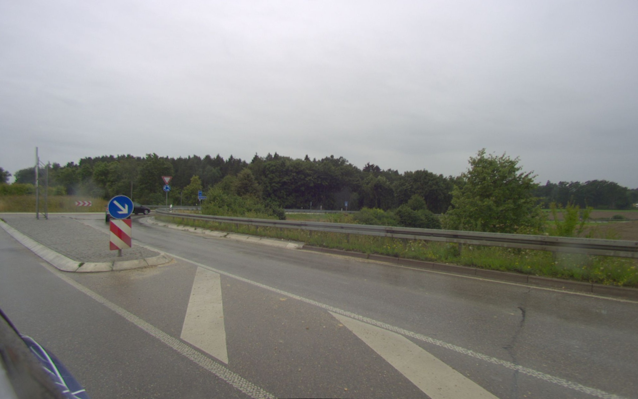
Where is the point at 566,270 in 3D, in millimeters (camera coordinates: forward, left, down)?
(6570, -5002, 1396)

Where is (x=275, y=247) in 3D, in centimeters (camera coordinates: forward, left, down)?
(1281, 150, 184)

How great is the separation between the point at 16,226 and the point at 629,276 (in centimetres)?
2707

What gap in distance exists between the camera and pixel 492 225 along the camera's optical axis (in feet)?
40.1

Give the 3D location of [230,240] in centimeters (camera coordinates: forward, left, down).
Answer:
(1589, 399, 196)

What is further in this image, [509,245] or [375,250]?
[375,250]

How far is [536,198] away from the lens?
1269cm

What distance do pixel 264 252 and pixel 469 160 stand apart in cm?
877

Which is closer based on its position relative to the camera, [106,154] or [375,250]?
[106,154]

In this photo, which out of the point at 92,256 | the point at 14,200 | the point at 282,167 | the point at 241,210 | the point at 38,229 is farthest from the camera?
the point at 282,167

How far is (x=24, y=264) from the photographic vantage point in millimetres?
8740

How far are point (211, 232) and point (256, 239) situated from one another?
14.1 feet

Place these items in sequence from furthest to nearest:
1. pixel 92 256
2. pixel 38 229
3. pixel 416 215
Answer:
1. pixel 416 215
2. pixel 38 229
3. pixel 92 256

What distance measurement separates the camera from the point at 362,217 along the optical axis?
197ft

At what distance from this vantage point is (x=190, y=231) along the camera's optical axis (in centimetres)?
1994

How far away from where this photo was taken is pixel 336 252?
10542 millimetres

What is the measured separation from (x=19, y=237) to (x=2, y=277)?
31.1 feet

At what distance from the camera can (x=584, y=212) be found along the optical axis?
8.72 meters

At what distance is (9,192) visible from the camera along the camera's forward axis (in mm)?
38367

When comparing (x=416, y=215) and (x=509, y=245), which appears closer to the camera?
(x=509, y=245)

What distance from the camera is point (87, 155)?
7956 millimetres

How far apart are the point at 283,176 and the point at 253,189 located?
35.3 meters

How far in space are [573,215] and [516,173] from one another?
4005mm
